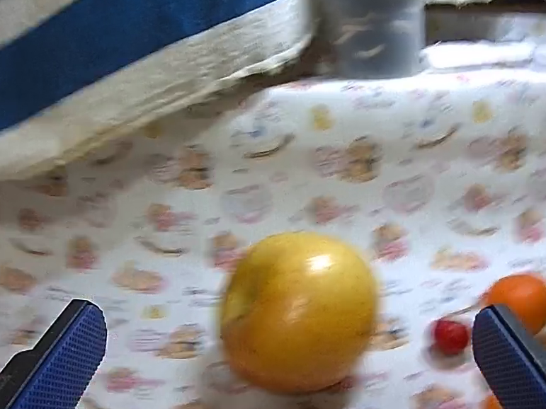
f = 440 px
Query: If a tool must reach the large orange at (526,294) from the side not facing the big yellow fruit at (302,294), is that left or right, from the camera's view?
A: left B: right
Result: B: right
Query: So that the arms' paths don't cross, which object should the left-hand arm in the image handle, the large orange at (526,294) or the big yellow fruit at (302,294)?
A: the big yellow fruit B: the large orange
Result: A: the big yellow fruit
